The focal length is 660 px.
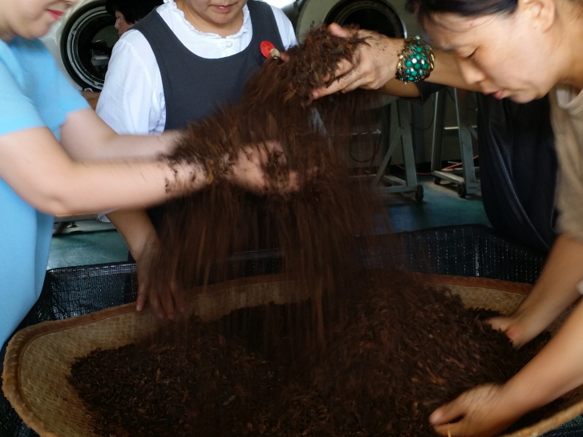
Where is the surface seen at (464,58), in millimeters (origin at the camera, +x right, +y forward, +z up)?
(250, 930, 230)

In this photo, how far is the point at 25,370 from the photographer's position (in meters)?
0.99

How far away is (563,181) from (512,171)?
17.0 inches

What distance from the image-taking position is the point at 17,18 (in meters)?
1.05

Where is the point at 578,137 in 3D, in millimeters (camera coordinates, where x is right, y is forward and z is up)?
(439, 980, 123)

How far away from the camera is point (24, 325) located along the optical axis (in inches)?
47.4

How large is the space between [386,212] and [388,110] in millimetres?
3949

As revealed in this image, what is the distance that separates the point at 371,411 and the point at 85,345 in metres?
0.55

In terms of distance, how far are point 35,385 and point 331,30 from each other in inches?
29.2

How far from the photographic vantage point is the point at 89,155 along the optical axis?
1352 millimetres

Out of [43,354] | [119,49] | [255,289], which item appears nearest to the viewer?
[43,354]

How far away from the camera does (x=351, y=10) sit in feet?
16.5

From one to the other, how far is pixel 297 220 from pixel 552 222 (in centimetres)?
67

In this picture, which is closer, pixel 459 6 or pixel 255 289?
pixel 459 6

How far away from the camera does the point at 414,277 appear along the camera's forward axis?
1202 millimetres

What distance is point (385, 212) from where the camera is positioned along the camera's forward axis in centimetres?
120

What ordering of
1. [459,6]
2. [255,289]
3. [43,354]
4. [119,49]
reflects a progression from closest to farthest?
[459,6] → [43,354] → [255,289] → [119,49]

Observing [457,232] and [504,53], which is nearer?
[504,53]

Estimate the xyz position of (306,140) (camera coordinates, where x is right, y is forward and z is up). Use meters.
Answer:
(0.03, 1.08, 0.13)

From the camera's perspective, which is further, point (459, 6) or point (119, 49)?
point (119, 49)

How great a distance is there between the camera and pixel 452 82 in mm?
1394

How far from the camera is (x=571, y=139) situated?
1026mm

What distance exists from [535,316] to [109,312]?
751 millimetres
